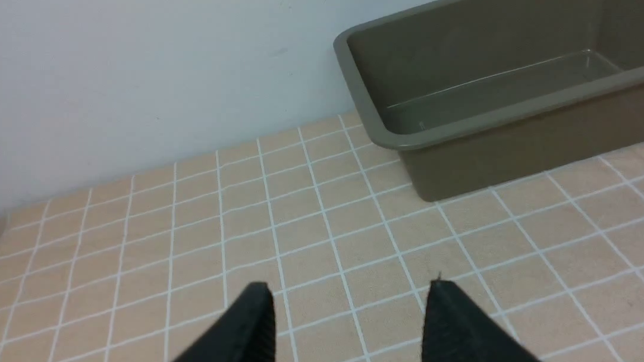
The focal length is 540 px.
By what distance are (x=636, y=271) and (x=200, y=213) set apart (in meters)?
0.366

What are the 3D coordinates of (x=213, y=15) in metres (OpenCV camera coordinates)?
(-0.105, -0.161, 0.526)

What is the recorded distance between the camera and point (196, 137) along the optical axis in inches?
23.60

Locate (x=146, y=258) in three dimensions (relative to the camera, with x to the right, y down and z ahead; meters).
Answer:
(-0.155, 0.069, 0.480)

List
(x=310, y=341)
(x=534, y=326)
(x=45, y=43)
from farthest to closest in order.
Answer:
(x=45, y=43) > (x=310, y=341) > (x=534, y=326)

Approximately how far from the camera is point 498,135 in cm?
40.2

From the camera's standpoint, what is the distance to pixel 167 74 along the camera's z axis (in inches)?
21.74

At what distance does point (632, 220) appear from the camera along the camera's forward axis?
398 mm

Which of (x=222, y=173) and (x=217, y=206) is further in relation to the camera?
(x=222, y=173)

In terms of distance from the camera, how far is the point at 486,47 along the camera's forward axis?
56.8 centimetres

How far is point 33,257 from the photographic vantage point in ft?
1.696

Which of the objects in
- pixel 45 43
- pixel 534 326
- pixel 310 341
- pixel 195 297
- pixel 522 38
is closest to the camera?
pixel 534 326

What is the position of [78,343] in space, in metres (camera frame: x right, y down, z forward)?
(-0.187, 0.125, 0.419)

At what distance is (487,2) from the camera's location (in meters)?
0.546

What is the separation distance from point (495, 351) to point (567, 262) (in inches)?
13.10

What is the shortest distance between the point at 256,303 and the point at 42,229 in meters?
0.522

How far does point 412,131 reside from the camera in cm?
54.2

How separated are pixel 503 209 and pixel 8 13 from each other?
0.468m

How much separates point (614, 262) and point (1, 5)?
54.8cm

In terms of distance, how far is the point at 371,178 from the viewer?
504 millimetres

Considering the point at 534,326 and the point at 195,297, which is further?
the point at 195,297

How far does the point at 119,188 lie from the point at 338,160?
0.238m

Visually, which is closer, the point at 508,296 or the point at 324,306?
the point at 508,296
